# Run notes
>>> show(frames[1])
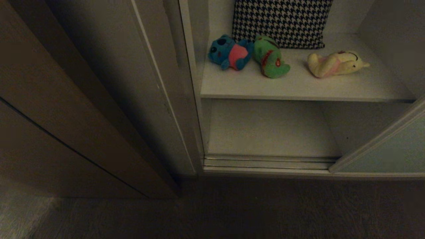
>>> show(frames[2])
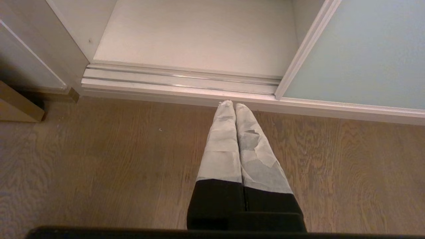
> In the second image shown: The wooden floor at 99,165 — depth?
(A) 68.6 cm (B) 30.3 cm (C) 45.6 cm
(A)
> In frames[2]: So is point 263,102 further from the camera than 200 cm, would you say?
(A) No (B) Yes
(A)
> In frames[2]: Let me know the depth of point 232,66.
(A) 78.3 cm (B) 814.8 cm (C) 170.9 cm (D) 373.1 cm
(A)
